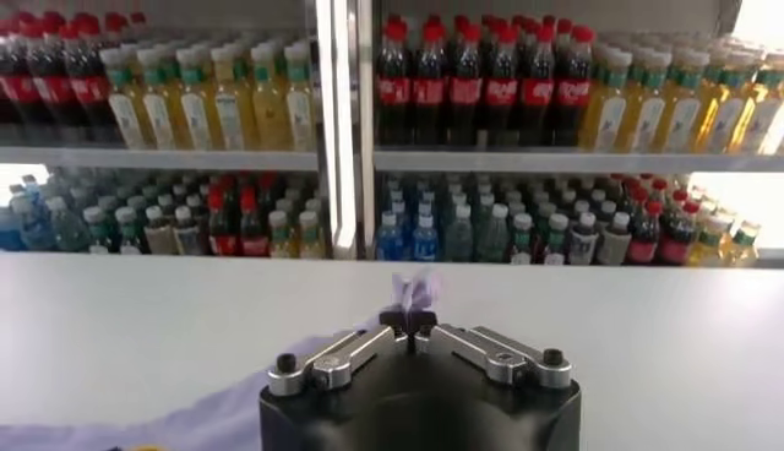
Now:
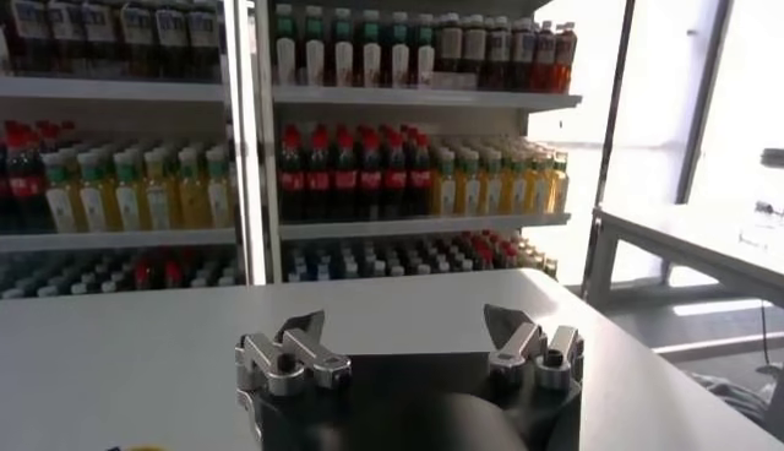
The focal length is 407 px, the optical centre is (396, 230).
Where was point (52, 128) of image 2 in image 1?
[118, 20]
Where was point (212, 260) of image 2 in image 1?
[294, 188]
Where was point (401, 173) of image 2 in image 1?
[546, 84]
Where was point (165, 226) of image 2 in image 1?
[239, 145]
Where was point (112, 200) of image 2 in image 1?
[178, 110]
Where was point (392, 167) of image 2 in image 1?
[535, 75]
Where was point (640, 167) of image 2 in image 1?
out of view
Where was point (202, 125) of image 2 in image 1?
[287, 19]
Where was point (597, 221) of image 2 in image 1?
out of view
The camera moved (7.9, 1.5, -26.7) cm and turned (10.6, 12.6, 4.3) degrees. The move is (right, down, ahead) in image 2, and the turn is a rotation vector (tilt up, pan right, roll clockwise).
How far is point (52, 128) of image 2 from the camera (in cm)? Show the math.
Same point in image 1: (118, 20)
Lens distortion: small
Corrected for the turn = (118, 20) rotated by (-10.6, -12.6, -4.3) degrees = (-23, 103)
Disparity in x = -23 - 52 = -75 px
Pixels from centre = -23 - 396 = -419 px
Depth = (focal length · move right - pixels from centre · move ahead) / disparity = (407 · 7.9 - (-419) · (-26.7)) / (-75) = (3215.3 - 11187.3) / (-75) = -7972 / (-75) = 106.3 cm
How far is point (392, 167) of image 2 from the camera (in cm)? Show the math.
Same point in image 1: (535, 75)
Lens distortion: small
Corrected for the turn = (535, 75) rotated by (-10.6, -12.6, -4.3) degrees = (428, 156)
Disparity in x = 428 - 392 = 36 px
Pixels from centre = 428 - 396 = 32 px
Depth = (focal length · move right - pixels from centre · move ahead) / disparity = (407 · 7.9 - 32 · (-26.7)) / 36 = (3215.3 - (-854.4)) / 36 = 4069.7 / 36 = 113.0 cm
